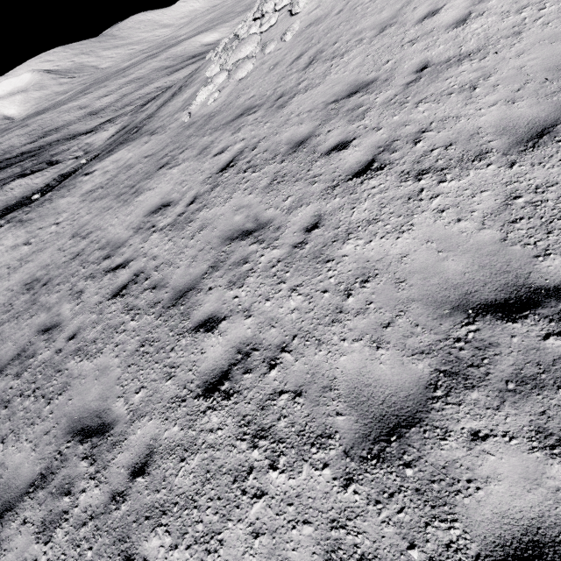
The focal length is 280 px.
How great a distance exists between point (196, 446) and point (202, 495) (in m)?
0.51

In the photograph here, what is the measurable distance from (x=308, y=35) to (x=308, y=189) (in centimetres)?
795

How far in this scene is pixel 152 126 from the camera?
16.0 meters

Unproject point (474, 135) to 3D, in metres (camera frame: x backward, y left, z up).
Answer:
(-4.09, -2.83, 2.12)

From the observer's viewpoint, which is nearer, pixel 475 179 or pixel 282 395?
pixel 282 395

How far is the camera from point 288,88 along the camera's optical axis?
27.5ft

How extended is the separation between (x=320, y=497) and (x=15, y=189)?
33.5 m

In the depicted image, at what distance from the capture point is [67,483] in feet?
13.1

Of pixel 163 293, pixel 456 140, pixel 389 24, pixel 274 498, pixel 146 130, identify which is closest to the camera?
pixel 274 498

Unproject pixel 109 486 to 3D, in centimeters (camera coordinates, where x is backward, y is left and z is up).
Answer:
(-367, 224, -269)

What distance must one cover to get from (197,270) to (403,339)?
3.99m

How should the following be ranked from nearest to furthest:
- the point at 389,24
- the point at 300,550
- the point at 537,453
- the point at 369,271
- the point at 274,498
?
the point at 537,453 → the point at 300,550 → the point at 274,498 → the point at 369,271 → the point at 389,24

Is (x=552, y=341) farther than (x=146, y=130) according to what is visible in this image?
No

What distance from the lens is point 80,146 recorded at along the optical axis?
3134 centimetres

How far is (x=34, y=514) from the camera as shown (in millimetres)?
3953

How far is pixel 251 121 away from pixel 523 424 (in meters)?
8.94

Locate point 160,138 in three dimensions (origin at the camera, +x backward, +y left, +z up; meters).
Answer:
(-13.18, 5.62, 6.69)

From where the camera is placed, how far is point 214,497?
299cm

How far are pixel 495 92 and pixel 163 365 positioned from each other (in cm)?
673

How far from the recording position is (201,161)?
855cm

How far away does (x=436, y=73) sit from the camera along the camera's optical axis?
5301 millimetres

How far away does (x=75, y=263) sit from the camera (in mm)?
8859
